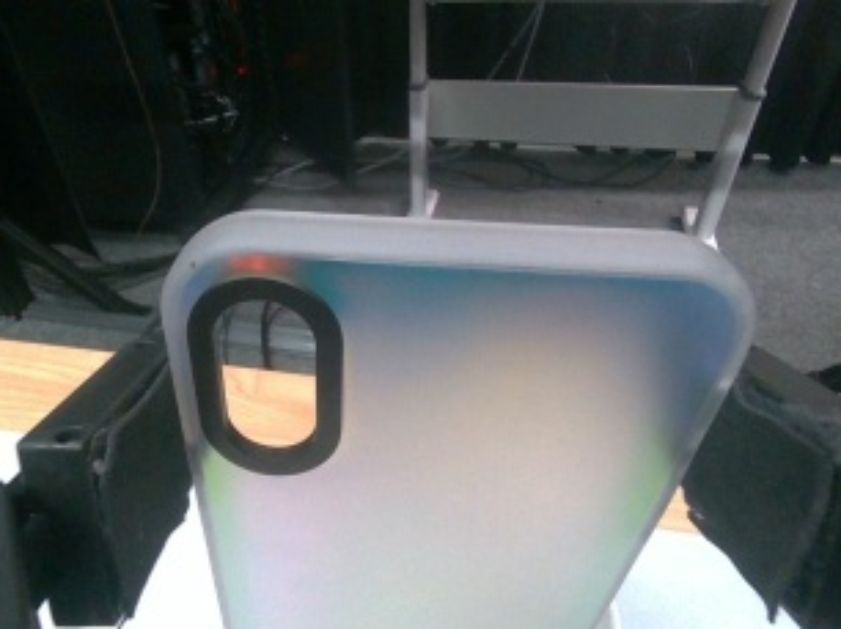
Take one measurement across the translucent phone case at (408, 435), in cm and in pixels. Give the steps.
Physical span: about 6.5 cm
Opposite edges: (185, 435), (702, 435)
Span in pixels = 702 - 185 = 517 px
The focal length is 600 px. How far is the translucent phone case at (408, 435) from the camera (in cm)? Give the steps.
Depth = focal length * physical span / span in pixels = 600 * 6.5 / 517 = 7.5 cm
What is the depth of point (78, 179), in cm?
141.9
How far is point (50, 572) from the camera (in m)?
0.07
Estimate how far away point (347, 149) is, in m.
1.61
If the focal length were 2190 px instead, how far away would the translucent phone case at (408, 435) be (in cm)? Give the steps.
Depth = focal length * physical span / span in pixels = 2190 * 6.5 / 517 = 27.5 cm
